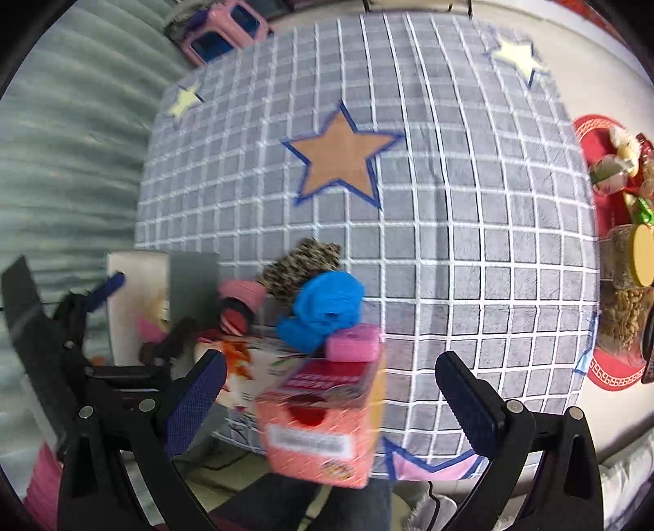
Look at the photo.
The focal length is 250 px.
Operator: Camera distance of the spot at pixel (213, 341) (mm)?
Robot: 278 mm
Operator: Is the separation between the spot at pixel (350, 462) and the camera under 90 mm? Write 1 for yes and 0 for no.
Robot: 0
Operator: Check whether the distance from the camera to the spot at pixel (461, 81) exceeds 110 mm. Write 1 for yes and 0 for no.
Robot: 1
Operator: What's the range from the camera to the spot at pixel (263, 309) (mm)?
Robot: 321 mm
